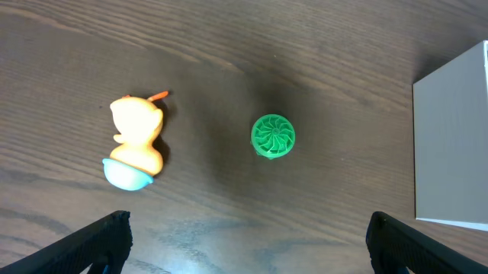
1. Measuring x from the photo's centre, increasing to the right, is the yellow toy @ (133, 164)'s horizontal error negative or positive?
negative
2. Suppose a tracker confused the two and placed the green round toy @ (273, 132) at the yellow toy @ (133, 164)'s location. In the image, is its error toward the right or left?
left
